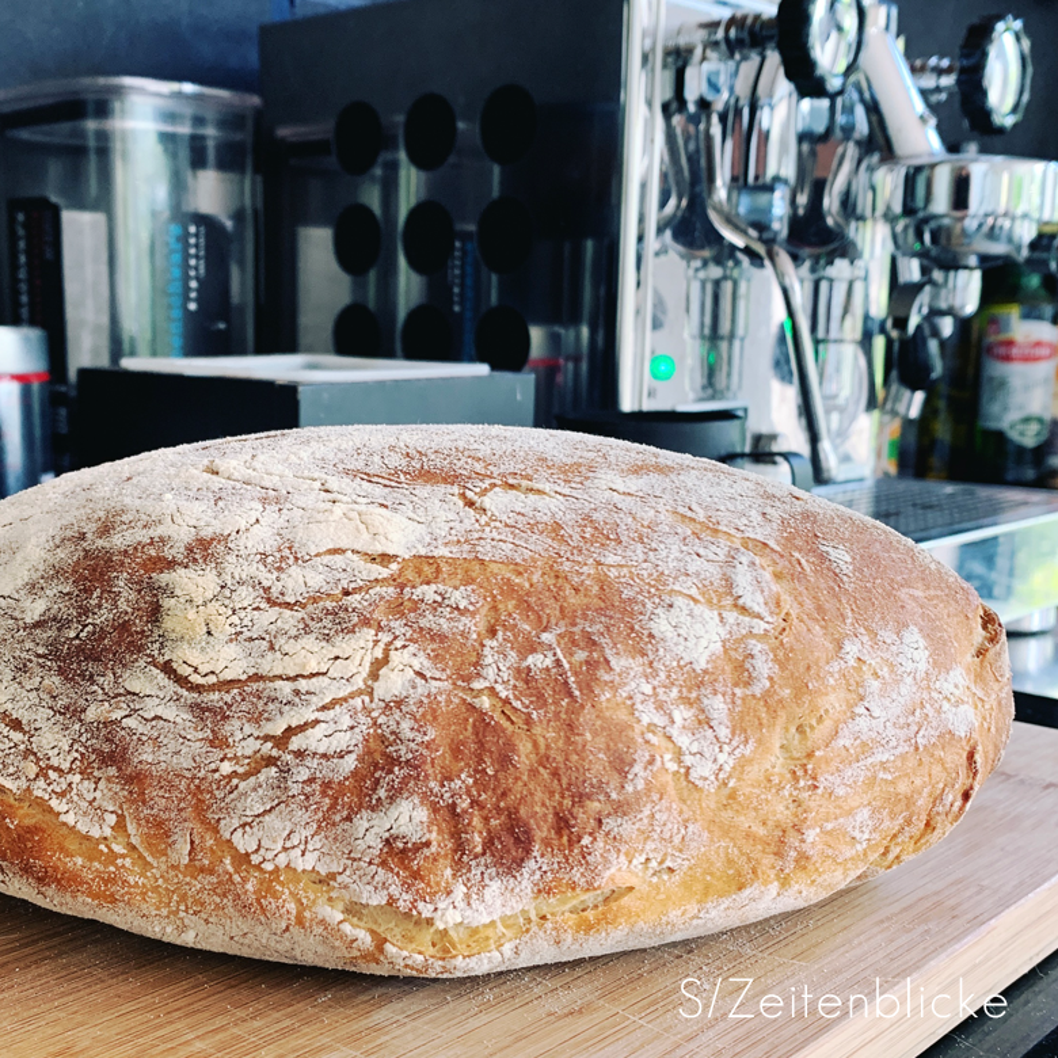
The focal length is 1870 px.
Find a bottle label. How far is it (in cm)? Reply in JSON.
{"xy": [1017, 376], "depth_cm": 117.1}
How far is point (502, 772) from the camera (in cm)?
51.6
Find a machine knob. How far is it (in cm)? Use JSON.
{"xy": [994, 75], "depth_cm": 89.1}
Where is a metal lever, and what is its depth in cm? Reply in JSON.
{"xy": [788, 299], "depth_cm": 86.3}
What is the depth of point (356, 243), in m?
0.98
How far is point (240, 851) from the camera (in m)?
0.51
